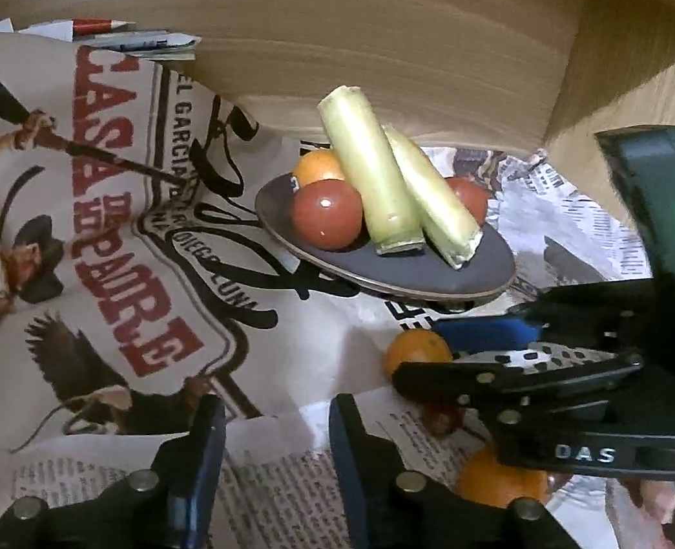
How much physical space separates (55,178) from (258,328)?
0.501 ft

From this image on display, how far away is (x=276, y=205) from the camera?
10.81 inches

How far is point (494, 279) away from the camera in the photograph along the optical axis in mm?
255

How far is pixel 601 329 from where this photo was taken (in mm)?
159

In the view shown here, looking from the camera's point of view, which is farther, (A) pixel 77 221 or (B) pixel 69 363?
(A) pixel 77 221

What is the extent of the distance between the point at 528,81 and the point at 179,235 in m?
0.48

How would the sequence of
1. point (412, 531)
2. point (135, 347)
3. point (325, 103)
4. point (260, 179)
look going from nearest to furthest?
point (412, 531)
point (135, 347)
point (325, 103)
point (260, 179)

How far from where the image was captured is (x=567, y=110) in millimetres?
467

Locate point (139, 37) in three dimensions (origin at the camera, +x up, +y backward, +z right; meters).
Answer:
(0.154, -0.195, -0.117)

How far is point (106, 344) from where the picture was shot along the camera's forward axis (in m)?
0.17

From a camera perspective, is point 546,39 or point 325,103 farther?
point 546,39

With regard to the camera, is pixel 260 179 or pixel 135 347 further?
pixel 260 179

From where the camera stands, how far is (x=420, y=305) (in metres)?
0.25

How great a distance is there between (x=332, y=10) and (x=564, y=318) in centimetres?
32.1

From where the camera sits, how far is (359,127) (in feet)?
0.78

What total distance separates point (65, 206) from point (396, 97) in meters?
0.34

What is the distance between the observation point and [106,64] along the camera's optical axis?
0.560ft

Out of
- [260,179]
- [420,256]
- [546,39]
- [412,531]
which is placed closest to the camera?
[412,531]

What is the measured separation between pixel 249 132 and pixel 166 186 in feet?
0.31

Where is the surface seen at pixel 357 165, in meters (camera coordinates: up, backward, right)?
(0.068, -0.243, 0.014)

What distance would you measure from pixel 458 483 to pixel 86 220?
0.788ft

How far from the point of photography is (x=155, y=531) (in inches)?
2.33

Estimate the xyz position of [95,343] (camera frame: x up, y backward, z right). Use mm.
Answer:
(-32, -164, -116)
